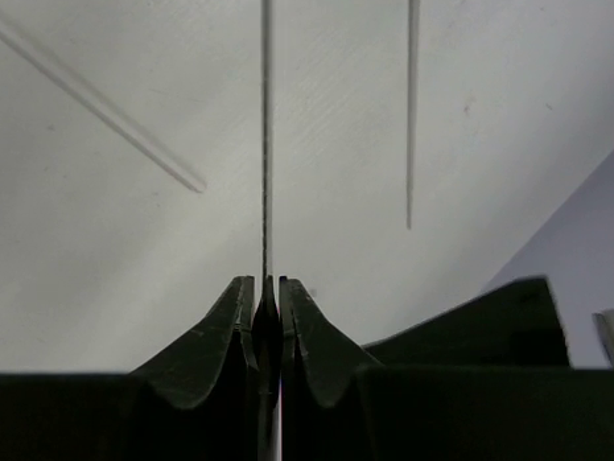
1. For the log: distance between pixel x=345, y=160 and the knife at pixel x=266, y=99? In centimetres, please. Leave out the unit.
9.0
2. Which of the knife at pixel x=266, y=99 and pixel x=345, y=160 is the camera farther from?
pixel x=345, y=160
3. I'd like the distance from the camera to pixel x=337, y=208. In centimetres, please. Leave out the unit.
38.0
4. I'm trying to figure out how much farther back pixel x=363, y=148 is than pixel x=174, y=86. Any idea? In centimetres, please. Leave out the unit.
11.7
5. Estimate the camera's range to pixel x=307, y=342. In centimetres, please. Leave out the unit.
9.4
